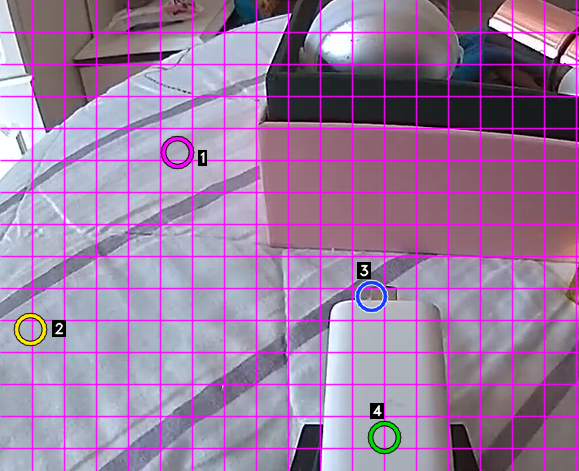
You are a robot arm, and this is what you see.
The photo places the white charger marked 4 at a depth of 0.086 meters.
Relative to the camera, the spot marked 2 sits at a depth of 0.151 meters.
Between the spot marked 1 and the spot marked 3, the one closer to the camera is the spot marked 3.
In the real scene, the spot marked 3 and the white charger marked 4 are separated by 0.071 meters, point to point.
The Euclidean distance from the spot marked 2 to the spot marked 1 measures 0.093 meters.
